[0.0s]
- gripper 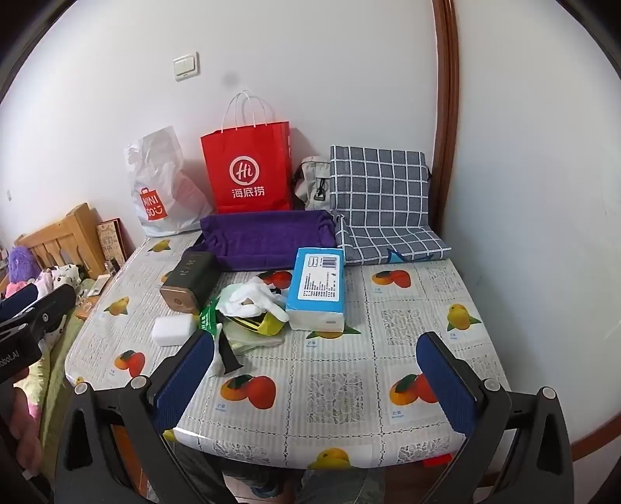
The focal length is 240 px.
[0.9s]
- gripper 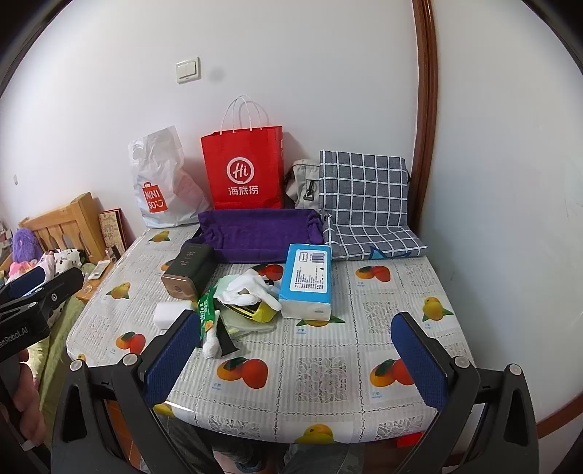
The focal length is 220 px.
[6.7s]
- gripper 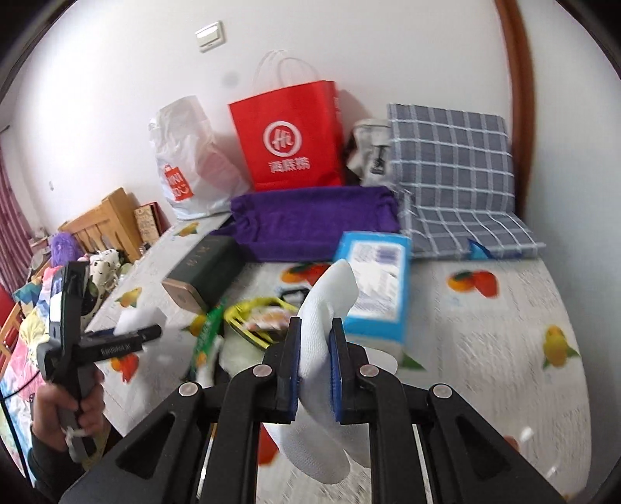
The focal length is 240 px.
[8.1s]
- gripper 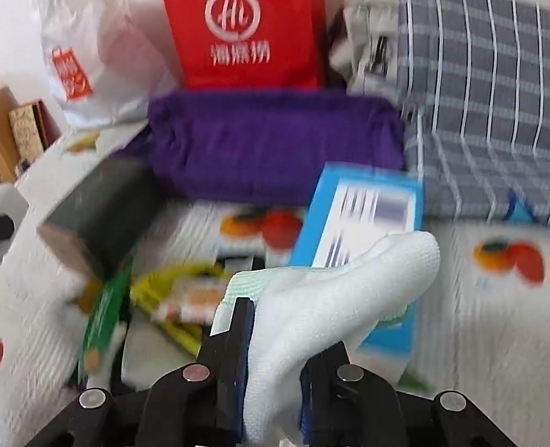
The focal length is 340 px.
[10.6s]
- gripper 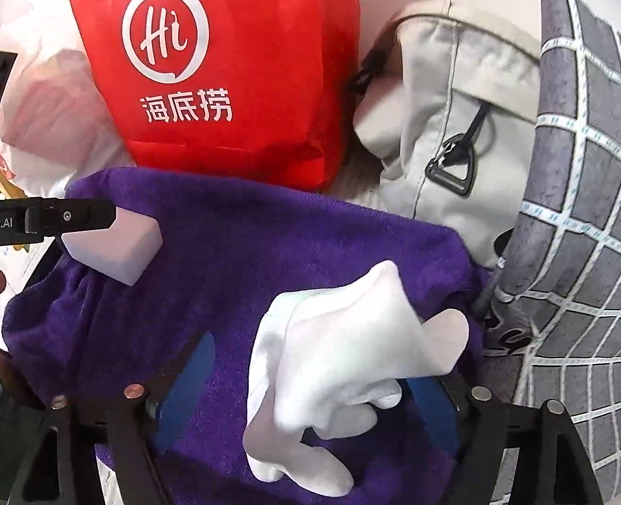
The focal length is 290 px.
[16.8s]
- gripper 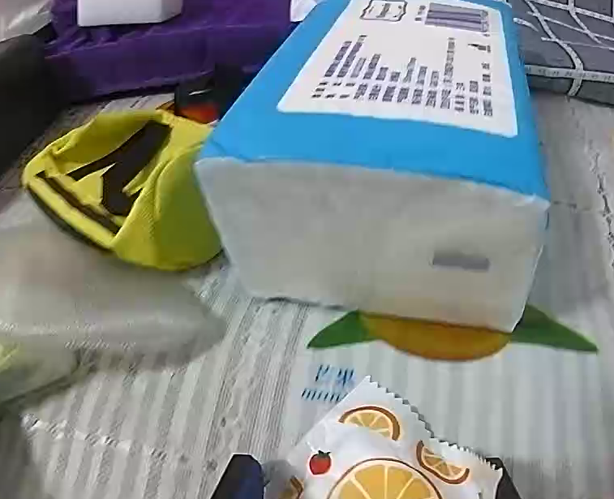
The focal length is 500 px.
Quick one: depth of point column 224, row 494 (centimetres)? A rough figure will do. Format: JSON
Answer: {"result_cm": 9}
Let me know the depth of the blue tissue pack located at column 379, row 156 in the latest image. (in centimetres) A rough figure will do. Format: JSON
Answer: {"result_cm": 12}
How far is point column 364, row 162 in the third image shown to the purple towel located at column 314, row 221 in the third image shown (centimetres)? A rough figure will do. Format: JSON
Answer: {"result_cm": 18}
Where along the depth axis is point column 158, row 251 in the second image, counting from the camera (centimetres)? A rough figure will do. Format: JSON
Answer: {"result_cm": 57}
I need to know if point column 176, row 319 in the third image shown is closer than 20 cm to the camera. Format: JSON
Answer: {"result": false}
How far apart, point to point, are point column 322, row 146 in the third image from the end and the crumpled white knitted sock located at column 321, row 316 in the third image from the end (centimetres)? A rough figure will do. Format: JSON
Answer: {"result_cm": 34}
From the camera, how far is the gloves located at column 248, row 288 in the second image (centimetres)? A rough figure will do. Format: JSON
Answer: {"result_cm": 38}
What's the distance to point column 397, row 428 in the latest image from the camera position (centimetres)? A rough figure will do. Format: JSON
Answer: {"result_cm": 12}
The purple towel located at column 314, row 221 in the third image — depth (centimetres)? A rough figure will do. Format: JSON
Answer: {"result_cm": 47}
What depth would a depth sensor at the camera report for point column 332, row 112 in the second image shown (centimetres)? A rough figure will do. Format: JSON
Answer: {"result_cm": 63}
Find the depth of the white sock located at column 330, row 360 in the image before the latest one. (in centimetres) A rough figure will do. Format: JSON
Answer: {"result_cm": 8}
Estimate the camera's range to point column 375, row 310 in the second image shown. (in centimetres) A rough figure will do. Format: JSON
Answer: {"result_cm": 41}
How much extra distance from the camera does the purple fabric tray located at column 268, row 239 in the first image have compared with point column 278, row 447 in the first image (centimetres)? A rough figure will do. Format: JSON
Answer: {"result_cm": 36}
